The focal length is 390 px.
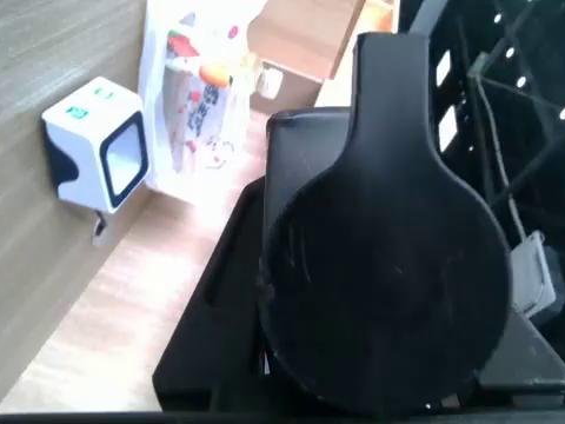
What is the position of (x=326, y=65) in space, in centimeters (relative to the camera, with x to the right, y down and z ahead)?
(10.8, -35.5, 92.1)

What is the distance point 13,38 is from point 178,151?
0.378 m

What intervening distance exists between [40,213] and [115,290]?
223 mm

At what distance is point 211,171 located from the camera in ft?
2.283

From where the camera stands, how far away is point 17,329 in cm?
45.6

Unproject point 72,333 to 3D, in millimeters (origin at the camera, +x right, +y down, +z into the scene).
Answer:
(-295, 171, 547)

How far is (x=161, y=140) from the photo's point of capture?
63.8cm

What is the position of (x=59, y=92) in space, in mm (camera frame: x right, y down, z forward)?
(-211, -114, 368)

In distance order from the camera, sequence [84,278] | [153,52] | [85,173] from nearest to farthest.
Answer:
1. [85,173]
2. [153,52]
3. [84,278]

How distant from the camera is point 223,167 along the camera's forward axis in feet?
2.276

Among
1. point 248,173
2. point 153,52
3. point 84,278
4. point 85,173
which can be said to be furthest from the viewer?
point 248,173

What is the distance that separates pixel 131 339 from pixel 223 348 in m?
0.556

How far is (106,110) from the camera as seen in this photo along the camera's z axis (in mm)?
387

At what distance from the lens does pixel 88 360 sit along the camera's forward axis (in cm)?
53.0

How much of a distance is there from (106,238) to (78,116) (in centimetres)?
28.8

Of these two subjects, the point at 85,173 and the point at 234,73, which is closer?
the point at 85,173

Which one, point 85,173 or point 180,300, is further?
point 180,300

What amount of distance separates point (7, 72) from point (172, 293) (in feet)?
1.341

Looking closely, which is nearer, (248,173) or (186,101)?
(186,101)

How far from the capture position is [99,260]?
0.612m

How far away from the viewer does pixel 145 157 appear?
472 millimetres

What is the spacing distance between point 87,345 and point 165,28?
43.5 cm

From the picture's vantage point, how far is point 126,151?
1.393 ft
